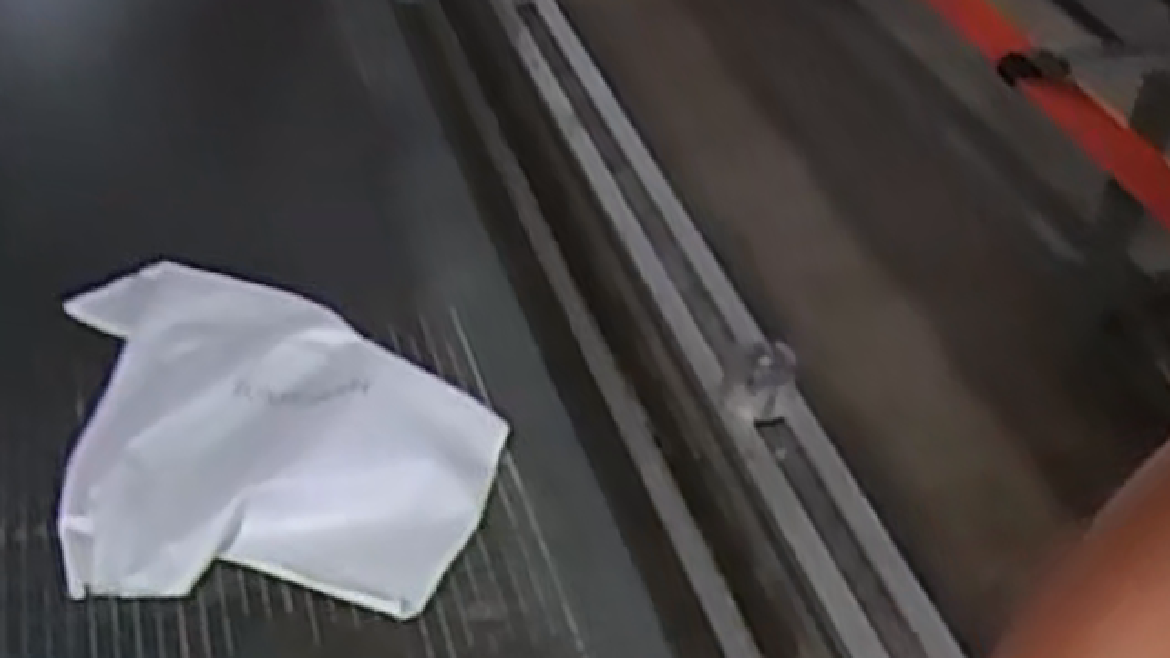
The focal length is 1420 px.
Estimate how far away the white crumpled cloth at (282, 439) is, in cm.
75.9
